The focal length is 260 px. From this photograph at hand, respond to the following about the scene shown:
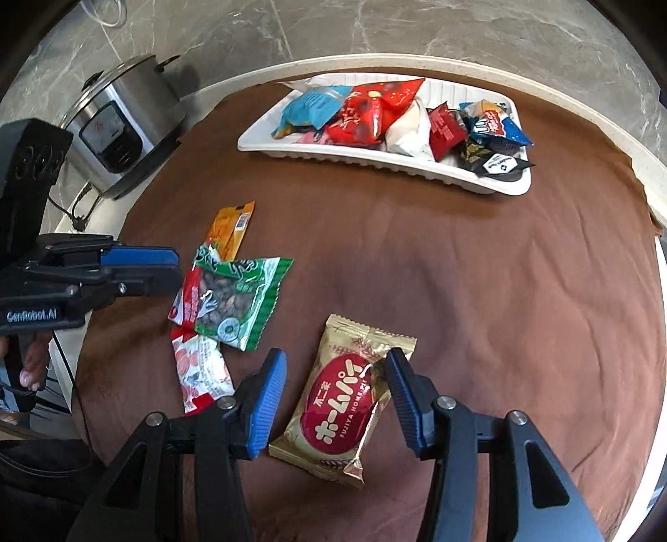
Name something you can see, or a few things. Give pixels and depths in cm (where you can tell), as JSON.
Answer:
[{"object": "green packet", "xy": [246, 300], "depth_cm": 14.9}, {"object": "brown cloth", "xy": [459, 271], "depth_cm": 14.7}, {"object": "steel rice cooker", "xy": [121, 125]}, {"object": "white tray", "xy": [375, 161], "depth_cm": 17.3}]

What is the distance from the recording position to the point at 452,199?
172 millimetres

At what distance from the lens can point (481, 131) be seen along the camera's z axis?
14.9 cm

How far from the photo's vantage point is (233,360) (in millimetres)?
149

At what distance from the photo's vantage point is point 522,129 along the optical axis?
0.20m

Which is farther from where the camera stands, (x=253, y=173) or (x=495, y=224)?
(x=253, y=173)

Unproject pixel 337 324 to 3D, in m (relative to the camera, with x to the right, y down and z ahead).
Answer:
(0.002, 0.020, 0.140)

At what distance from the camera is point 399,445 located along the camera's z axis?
0.364 feet

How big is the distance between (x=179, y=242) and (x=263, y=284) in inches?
5.14

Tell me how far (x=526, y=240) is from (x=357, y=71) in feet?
1.04

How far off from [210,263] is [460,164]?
21.2 cm

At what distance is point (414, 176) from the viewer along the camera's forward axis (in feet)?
0.61

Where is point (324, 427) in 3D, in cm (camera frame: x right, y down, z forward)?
(-0.4, 6.4, 10.6)

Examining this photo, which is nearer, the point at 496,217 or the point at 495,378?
the point at 495,378

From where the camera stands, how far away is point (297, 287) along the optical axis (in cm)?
16.4

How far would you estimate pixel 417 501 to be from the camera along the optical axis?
0.09 meters

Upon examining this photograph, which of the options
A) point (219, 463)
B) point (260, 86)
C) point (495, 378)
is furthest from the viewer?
point (260, 86)

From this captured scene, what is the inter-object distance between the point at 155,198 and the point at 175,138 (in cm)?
18.5
